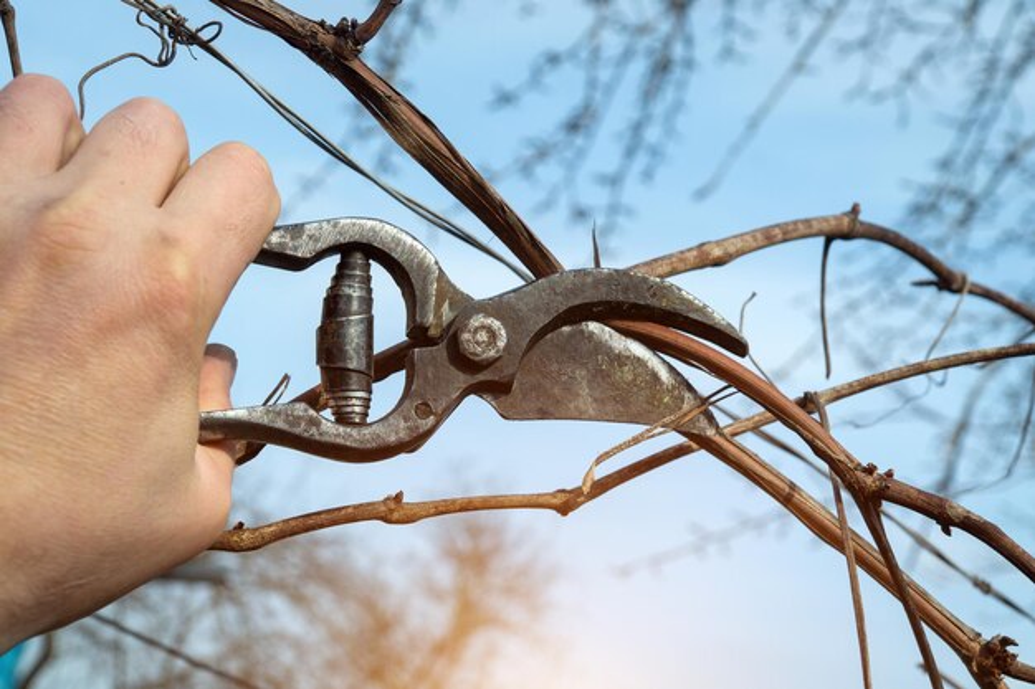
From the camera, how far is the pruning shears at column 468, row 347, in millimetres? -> 418 mm
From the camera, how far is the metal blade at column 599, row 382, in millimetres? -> 423 mm
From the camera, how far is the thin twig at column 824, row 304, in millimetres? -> 548 mm
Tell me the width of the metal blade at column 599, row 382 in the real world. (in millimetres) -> 22 mm
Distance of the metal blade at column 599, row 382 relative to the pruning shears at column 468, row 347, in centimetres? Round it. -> 3 cm
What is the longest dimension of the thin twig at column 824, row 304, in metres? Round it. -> 0.04 m
